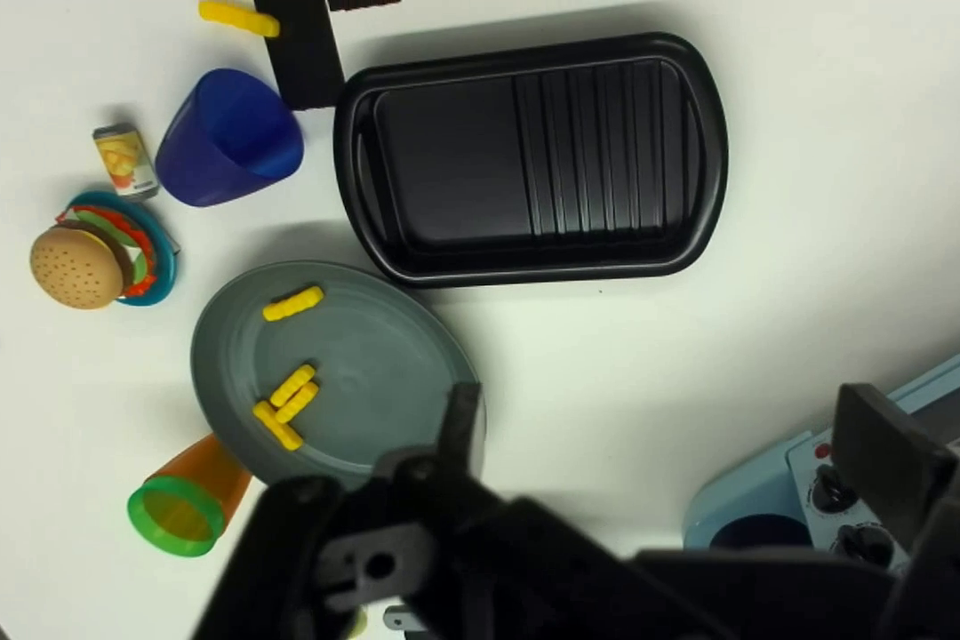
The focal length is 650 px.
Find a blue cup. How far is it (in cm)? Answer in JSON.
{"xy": [209, 149], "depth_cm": 40.5}
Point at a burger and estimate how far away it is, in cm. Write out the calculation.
Position in the image: (102, 259)
Endpoints: (102, 193), (102, 307)
Apparent size = 307 - 193 = 114 px
Physical size ≈ 9.0 cm
Distance from the camera = focal length × physical size / apparent size = 650 × 9.0 / 114 = 51.3 cm
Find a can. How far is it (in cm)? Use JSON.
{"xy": [118, 140], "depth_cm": 47.2}
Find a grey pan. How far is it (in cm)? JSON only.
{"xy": [382, 352], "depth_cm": 54.3}
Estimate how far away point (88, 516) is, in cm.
71.6
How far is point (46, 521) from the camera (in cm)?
73.2
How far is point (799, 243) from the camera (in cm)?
45.4
